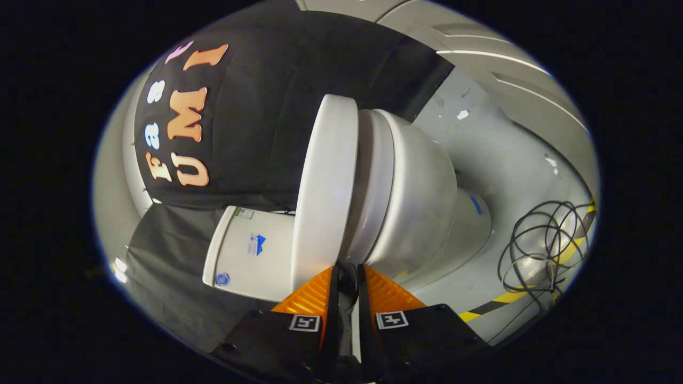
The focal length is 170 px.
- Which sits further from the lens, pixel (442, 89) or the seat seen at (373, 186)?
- pixel (442, 89)
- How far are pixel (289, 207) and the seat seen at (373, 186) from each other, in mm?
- 1392 mm
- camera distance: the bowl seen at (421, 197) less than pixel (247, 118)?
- yes
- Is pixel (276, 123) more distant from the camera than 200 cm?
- no
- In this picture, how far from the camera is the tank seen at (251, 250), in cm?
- 51.1 cm
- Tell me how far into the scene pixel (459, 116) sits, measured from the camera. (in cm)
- 48.1 cm
